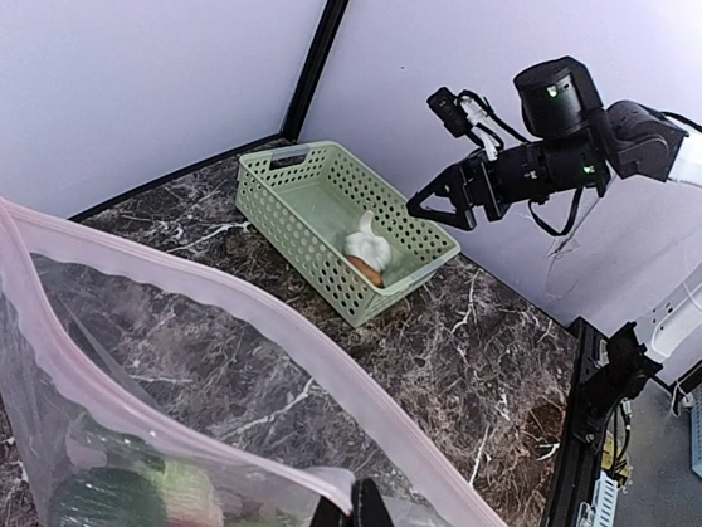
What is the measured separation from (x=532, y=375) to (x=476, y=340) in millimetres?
109

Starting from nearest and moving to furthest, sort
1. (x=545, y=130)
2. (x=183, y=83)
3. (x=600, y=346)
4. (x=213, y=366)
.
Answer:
1. (x=545, y=130)
2. (x=213, y=366)
3. (x=183, y=83)
4. (x=600, y=346)

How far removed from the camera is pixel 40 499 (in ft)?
0.808

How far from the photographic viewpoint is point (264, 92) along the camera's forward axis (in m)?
0.764

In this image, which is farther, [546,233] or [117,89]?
[546,233]

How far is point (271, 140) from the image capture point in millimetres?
853

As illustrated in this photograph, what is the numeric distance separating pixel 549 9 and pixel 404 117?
1.117ft

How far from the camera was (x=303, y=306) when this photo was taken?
54.6 centimetres

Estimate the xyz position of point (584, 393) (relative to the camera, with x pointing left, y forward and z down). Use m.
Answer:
(-0.371, 0.595, 0.204)

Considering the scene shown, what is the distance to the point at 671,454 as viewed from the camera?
58.0 centimetres

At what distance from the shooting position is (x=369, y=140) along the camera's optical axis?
85.0 cm

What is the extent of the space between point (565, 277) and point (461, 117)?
0.494 metres

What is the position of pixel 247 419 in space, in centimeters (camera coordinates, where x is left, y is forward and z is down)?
(10.4, 40.7, 15.7)

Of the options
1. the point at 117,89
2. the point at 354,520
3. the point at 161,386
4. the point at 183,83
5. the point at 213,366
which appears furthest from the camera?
the point at 183,83

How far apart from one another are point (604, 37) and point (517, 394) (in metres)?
0.576

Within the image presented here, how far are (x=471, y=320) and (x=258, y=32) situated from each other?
1.903 ft

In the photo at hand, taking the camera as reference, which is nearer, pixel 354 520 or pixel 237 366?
pixel 354 520

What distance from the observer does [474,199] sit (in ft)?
1.357

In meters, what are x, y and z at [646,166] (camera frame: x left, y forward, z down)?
(-0.275, 0.331, -0.091)

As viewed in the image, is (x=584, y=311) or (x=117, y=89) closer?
(x=117, y=89)

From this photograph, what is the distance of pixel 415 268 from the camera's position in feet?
2.244

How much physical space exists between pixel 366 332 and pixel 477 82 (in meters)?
0.476

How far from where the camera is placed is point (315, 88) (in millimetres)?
849
